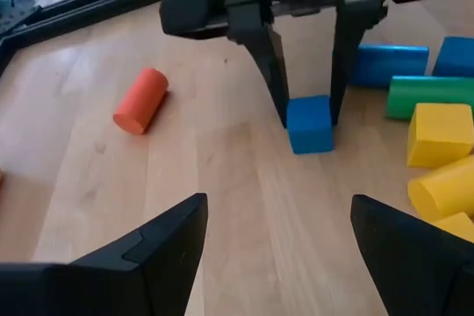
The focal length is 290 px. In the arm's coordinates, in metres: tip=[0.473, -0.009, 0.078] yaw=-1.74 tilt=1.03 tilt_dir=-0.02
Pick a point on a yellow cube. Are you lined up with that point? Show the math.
Yellow cube: at (441, 136)
Spot straight below the gripper: (304, 270)
Offset right in the picture ≈ 0.088 m
Offset up in the picture ≈ 0.059 m
Picture right, in the arm's axes = (cos(yaw), sin(yaw)) = (cos(-1.74), sin(-1.74)) = (-0.168, -0.986)
Picture up, in the arm's axes = (-sin(yaw), cos(yaw)) = (0.986, -0.168)
Move = offset right × picture right + offset up × picture up = 0.088 × (-0.168, -0.986) + 0.059 × (0.986, -0.168) = (0.043, -0.097) m
New position = tip + move = (0.473, -0.009) + (0.043, -0.097) = (0.516, -0.106) m
Length of the move = √(0.043² + (-0.097)²) = 0.106 m
Lined up (within 0.02 m)? 0.106 ≥ 0.02, so no
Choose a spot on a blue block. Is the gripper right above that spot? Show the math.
Blue block: at (309, 118)
Spot straight below the gripper: (304, 270)
Offset right in the picture ≈ 0.016 m
Offset up in the picture ≈ 0.090 m
Picture right, in the arm's axes = (cos(yaw), sin(yaw)) = (cos(-1.74), sin(-1.74)) = (-0.168, -0.986)
Picture up, in the arm's axes = (-sin(yaw), cos(yaw)) = (0.986, -0.168)
Move = offset right × picture right + offset up × picture up = 0.016 × (-0.168, -0.986) + 0.090 × (0.986, -0.168) = (0.086, -0.031) m
New position = tip + move = (0.473, -0.009) + (0.086, -0.031) = (0.559, -0.040) m
Length of the move = √(0.086² + (-0.031)²) = 0.091 m
Lined up (within 0.02 m)? 0.091 ≥ 0.02, so no
